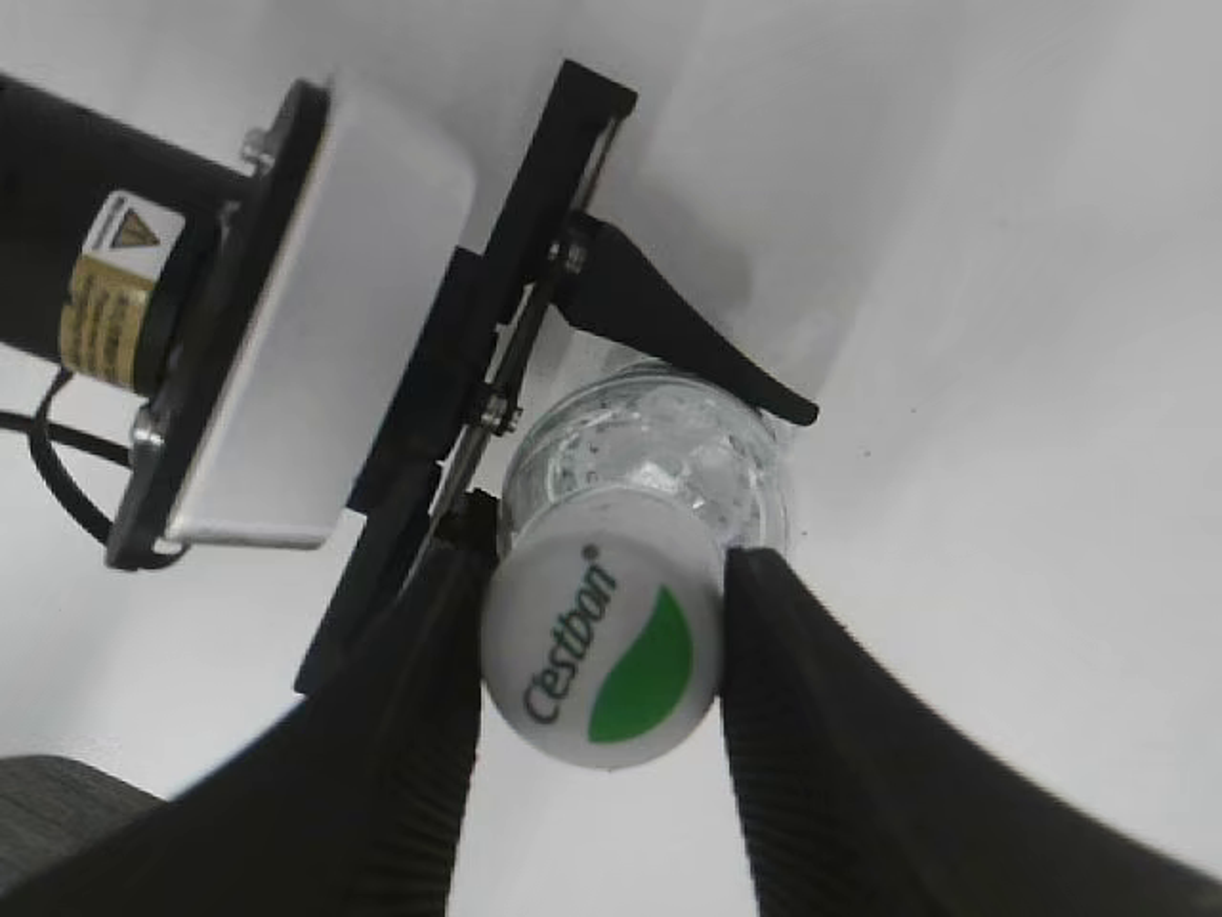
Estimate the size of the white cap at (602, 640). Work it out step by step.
Real size ≈ 3.3 cm
Edge pixels: (602, 490), (602, 767)
Size in the image = 767 − 490 = 277 px
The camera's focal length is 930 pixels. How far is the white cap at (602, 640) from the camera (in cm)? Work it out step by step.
Depth = focal length × real size ÷ size in the image = 930 × 3.3 ÷ 277 = 11.1 cm
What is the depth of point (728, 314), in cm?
27.2
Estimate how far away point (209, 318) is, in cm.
13.0
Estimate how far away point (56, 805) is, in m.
0.34
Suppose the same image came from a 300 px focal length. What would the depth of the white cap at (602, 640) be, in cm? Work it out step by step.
Depth = focal length × real size ÷ size in the image = 300 × 3.3 ÷ 277 = 3.6 cm
